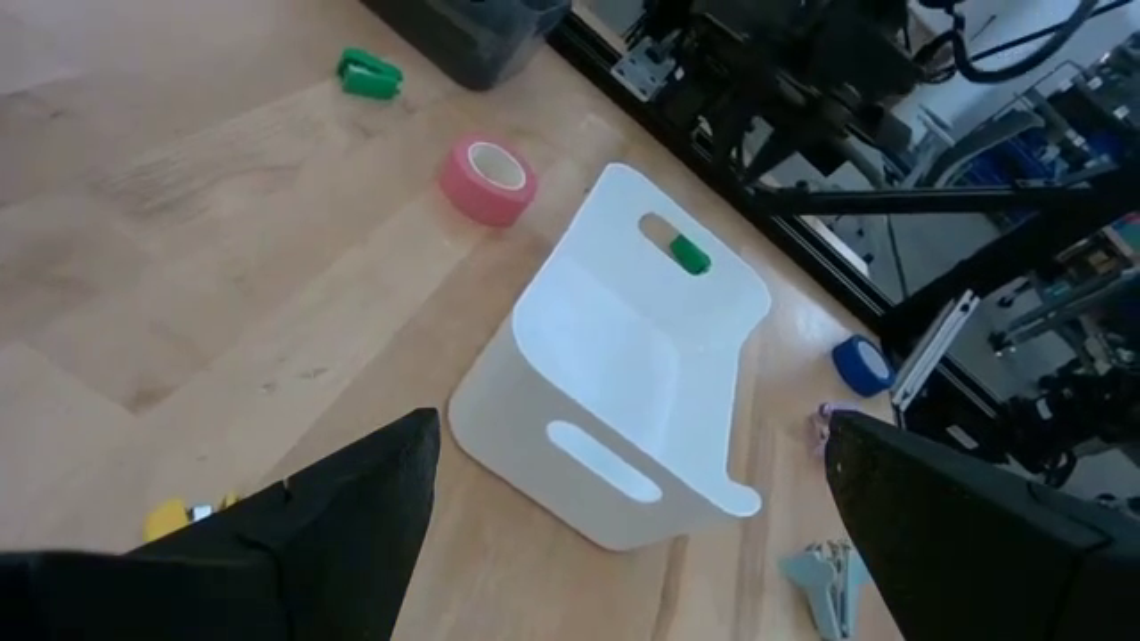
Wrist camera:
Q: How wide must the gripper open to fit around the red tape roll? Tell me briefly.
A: Looks like 5.8 cm.
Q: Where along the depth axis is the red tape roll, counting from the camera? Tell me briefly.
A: Close to 36.6 cm.
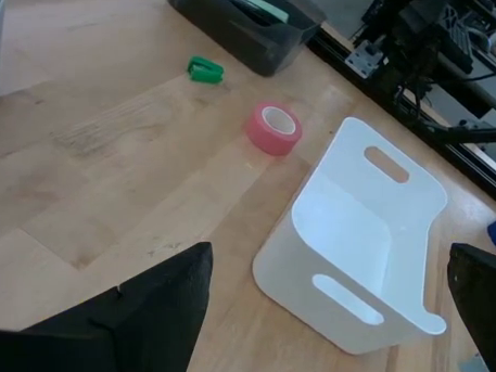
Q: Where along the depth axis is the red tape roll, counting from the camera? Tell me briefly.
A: Close to 37.9 cm.
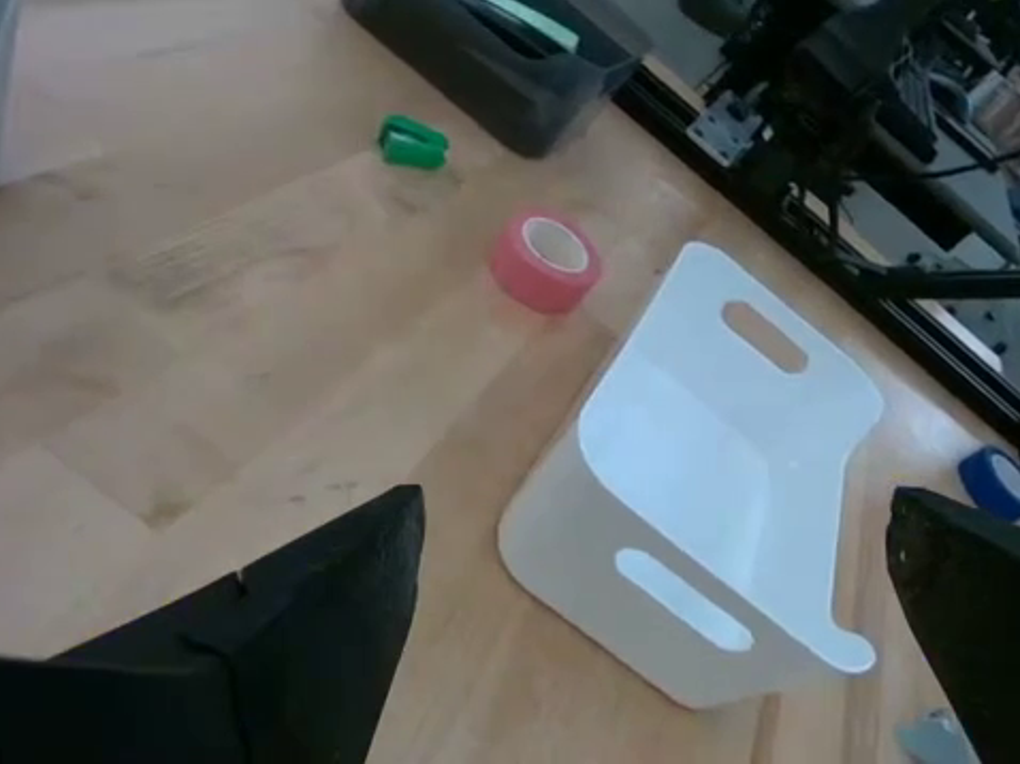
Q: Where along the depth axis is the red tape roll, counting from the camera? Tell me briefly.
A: Close to 37.8 cm.
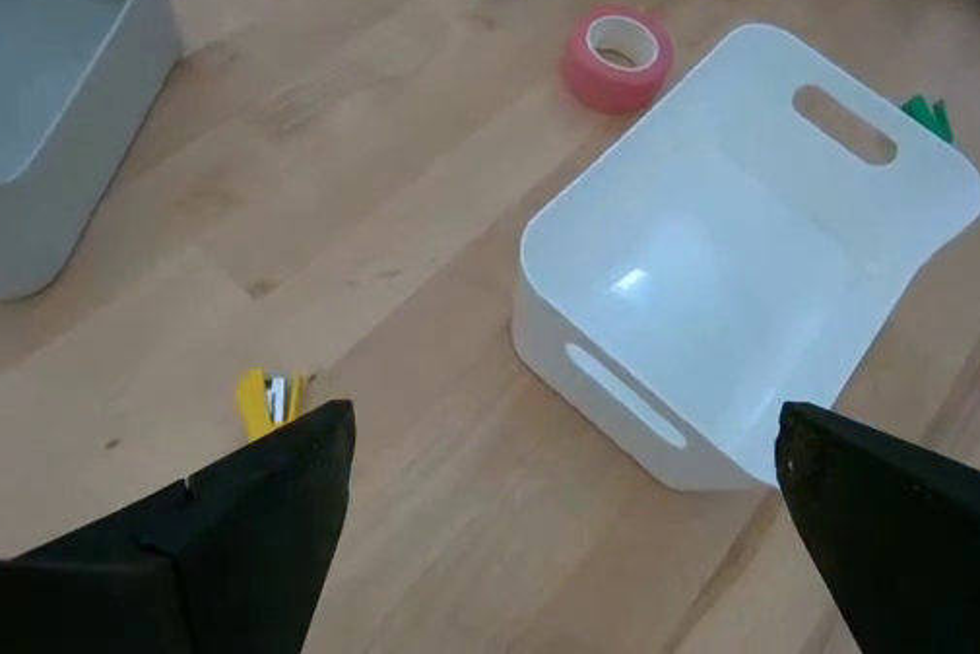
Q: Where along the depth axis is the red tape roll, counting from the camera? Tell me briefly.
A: Close to 35.3 cm.
